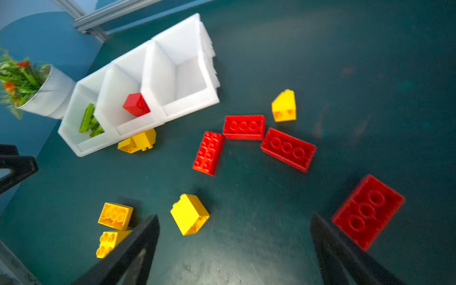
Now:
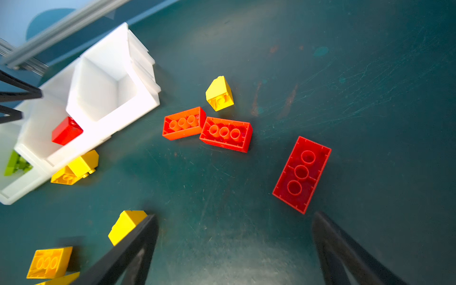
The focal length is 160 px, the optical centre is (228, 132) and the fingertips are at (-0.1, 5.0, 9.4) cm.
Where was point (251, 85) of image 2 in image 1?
[316, 103]
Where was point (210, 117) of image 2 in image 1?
[273, 129]
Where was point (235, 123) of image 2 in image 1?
[299, 142]
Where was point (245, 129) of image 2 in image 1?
[309, 151]
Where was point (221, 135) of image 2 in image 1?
[283, 150]
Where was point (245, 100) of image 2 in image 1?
[308, 117]
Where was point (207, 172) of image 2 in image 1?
[260, 179]
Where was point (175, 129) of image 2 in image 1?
[235, 131]
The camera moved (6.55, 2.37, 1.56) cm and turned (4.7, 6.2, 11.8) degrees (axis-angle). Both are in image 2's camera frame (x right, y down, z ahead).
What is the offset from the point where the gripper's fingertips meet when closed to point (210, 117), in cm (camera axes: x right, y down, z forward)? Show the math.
Same point in image 1: (273, 129)
Lens distortion: small
Without the rotation = (273, 129) rotated by (-4.7, -6.2, -11.8) degrees = (255, 135)
Shift in x = 255 − 210 = 45 px
Pixels from centre = 255 − 228 = 27 px
Depth = (focal length × move right − pixels from centre × move ahead) / shift = (160 × 6.55 − 27 × 1.56) / 45 = (1048 − 42.12) / 45 = 1005.88 / 45 = 22.4 cm
Right of the camera ≈ -2.6 cm
Down from the camera ≈ -1.9 cm
Offset = (right, down, depth) − fingertips = (-2.6, -1.9, 22.4) − (-0.1, 5.0, 9.4) = (-2.5, -6.9, 13.0) cm
If I closed now, would that point be between the fingertips? no
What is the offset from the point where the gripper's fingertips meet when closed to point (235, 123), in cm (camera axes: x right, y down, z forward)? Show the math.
Same point in image 1: (299, 142)
Lens distortion: small
Without the rotation = (299, 142) rotated by (-4.7, -6.2, -11.8) degrees = (281, 142)
Shift in x = 281 − 235 = 46 px
Pixels from centre = 281 − 228 = 53 px
Depth = (focal length × move right − pixels from centre × move ahead) / shift = (160 × 6.55 − 53 × 1.56) / 46 = (1048 − 82.68) / 46 = 965.32 / 46 = 21.0 cm
Right of the camera = (x − centre x) × depth / focal length = (235 − 228) × 21.0 / 160 = 0.9 cm
Down from the camera = (y − centre y) × depth / focal length = (123 − 132) × 21.0 / 160 = -1.2 cm
Offset = (right, down, depth) − fingertips = (0.9, -1.2, 21.0) − (-0.1, 5.0, 9.4) = (1.0, -6.2, 11.6) cm
If I closed now, would that point be between the fingertips? no
